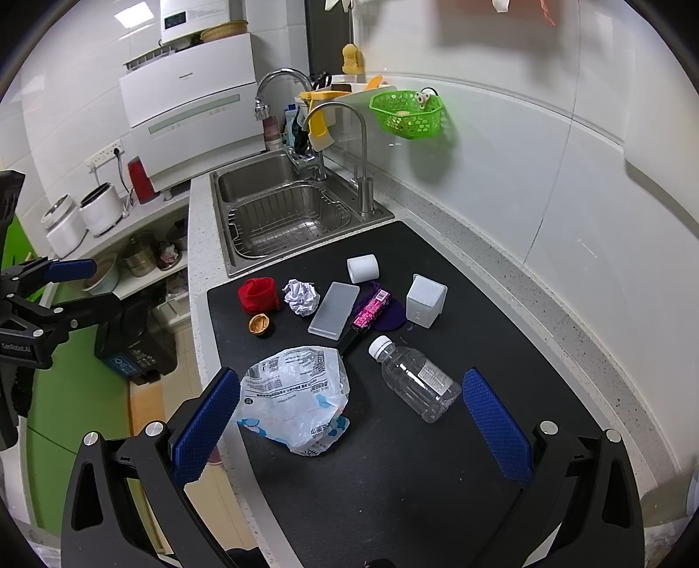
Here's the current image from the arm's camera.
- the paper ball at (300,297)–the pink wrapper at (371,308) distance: 10.9 cm.
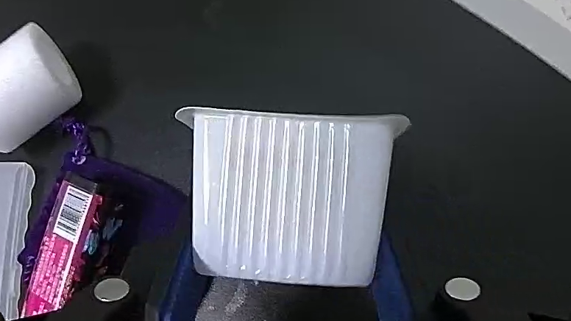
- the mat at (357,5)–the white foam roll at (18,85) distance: 15.5 cm.
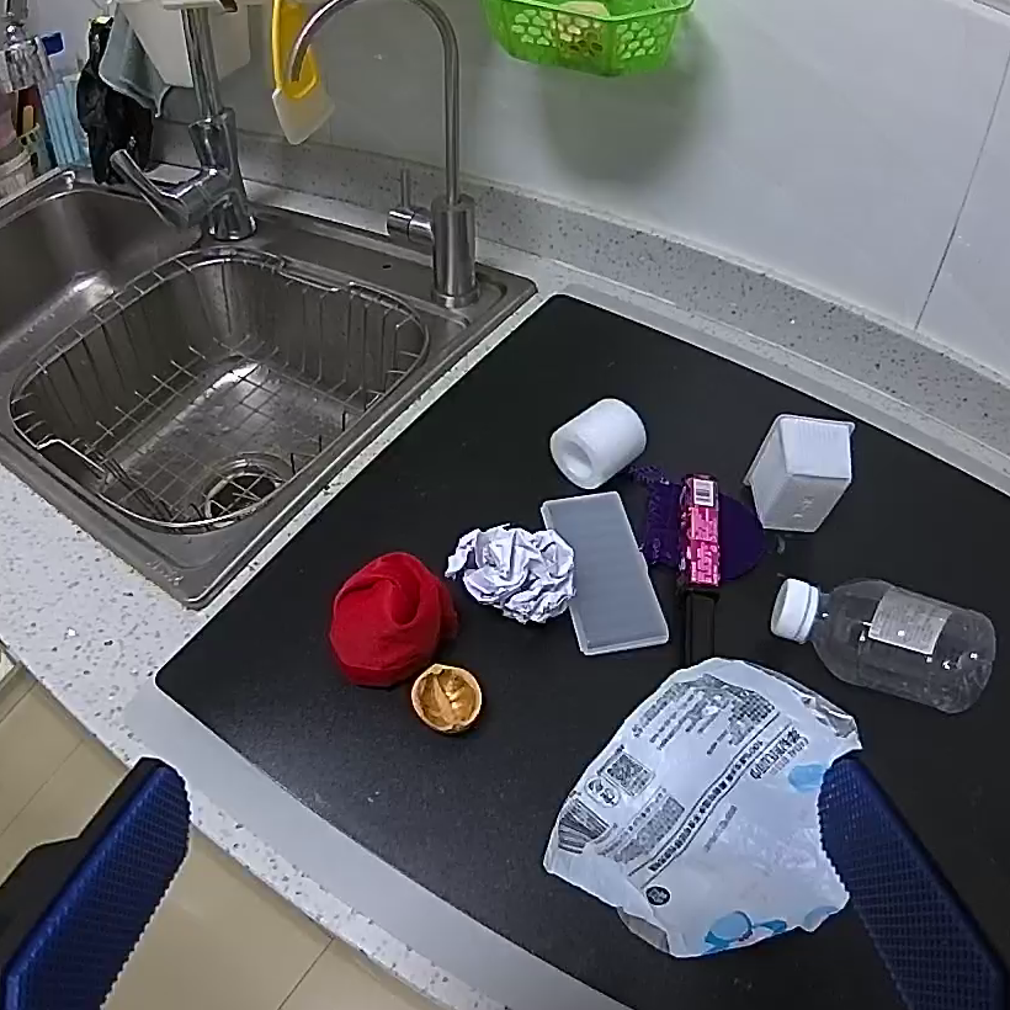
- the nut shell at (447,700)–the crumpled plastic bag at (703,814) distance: 14.1 cm.
